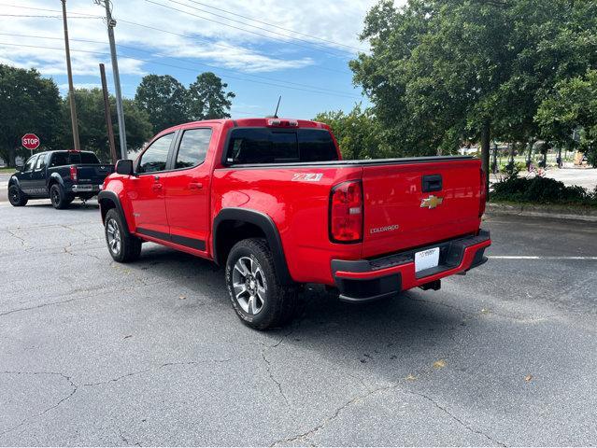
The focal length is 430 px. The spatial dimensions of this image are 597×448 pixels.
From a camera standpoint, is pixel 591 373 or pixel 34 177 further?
pixel 34 177

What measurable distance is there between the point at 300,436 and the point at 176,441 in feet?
2.26

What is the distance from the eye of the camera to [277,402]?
2754 mm

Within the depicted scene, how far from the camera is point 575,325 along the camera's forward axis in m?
3.85

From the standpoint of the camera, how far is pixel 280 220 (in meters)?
3.40

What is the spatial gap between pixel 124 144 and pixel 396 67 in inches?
508

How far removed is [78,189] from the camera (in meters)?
12.8

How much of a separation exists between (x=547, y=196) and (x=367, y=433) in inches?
408

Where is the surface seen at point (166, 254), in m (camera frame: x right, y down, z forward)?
(-2.09, 0.48, 6.87)

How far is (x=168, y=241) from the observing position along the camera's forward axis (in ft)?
16.8

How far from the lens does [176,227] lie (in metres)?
4.88

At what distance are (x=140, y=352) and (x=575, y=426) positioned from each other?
3019 millimetres

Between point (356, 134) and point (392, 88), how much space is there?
35.7ft

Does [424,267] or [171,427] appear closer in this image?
[171,427]

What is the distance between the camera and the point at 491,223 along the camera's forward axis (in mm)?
9305

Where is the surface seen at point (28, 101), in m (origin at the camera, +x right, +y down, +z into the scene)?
(-30.53, -13.89, 48.91)

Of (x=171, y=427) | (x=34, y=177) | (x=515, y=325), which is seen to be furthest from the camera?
(x=34, y=177)

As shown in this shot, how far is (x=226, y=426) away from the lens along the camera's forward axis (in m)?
2.52

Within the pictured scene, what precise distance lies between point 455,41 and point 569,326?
7.28 m

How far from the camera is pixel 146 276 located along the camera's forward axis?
18.5ft

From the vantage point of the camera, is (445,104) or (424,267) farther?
(445,104)

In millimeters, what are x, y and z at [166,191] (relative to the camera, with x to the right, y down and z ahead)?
(-1494, -366, 4906)

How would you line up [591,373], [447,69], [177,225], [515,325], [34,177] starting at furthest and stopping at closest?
[34,177]
[447,69]
[177,225]
[515,325]
[591,373]
